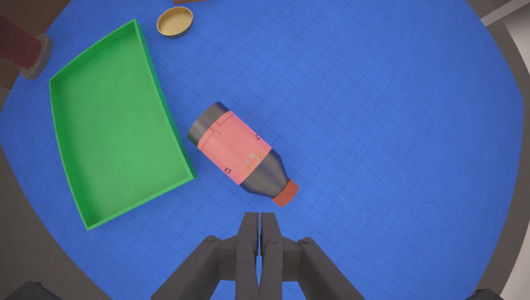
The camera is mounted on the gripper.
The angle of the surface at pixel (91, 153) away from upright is 90 deg.
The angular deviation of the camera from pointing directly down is 7 deg.
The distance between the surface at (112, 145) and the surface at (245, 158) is 17.9 cm.
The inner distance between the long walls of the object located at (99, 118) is 16.3 cm.
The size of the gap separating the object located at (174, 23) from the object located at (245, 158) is 12.0 cm.
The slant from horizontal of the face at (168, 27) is 0 deg.
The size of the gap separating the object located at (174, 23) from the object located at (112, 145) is 2.3 cm.
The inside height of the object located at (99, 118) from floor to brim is 2.1 cm.
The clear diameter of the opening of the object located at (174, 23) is 4.9 cm.
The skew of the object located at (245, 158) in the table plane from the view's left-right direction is 42 deg.
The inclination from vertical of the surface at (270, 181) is 61 deg.
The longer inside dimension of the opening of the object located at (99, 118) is 22.6 cm.
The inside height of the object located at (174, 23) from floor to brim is 1.0 cm.
